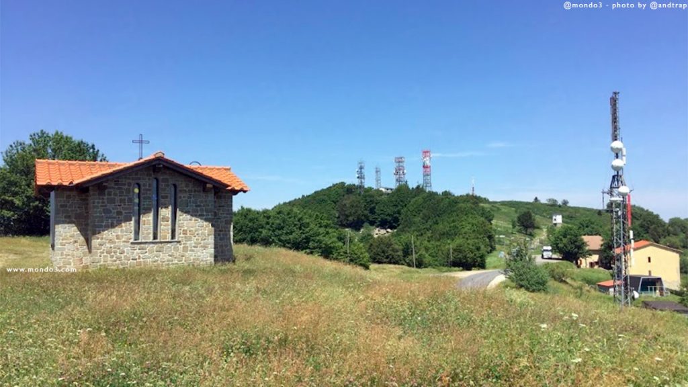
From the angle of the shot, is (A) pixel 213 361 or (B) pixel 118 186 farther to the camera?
(B) pixel 118 186

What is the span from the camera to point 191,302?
9.47 meters

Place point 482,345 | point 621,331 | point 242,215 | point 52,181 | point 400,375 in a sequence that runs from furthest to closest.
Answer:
point 242,215 → point 52,181 → point 621,331 → point 482,345 → point 400,375

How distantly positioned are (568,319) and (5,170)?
44228mm

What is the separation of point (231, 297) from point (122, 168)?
8174 mm

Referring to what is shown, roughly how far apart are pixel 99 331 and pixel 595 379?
23.6 feet

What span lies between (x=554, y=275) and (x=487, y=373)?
5112 centimetres

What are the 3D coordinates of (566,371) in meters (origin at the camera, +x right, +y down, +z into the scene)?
(2.74, 2.20, 5.50)

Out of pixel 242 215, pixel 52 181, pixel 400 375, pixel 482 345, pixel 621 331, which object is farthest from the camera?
pixel 242 215

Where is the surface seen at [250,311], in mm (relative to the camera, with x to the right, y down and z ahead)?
(-1783, 2243, 8469)

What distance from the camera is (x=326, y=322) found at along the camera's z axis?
302 inches

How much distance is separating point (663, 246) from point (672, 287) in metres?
7.09

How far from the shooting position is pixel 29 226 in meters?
38.9

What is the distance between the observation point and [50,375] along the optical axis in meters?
4.96

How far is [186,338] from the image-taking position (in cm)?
667

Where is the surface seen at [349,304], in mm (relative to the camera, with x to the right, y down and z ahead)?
(132, 2550, 10273)

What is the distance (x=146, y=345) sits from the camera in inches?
245

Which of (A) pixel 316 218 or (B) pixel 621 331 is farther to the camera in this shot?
(A) pixel 316 218

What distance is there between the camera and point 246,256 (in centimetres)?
2208

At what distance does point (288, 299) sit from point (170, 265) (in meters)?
8.21

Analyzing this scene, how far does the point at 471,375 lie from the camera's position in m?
5.48

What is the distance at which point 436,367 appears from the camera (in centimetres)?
562

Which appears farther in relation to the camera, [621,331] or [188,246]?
[188,246]
